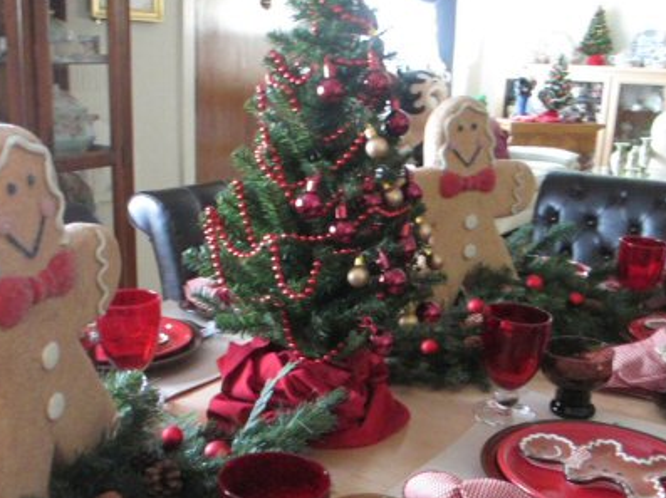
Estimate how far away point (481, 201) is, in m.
1.41
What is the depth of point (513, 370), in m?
1.03
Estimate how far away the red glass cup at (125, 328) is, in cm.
99.1
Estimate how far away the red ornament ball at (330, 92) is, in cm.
100.8
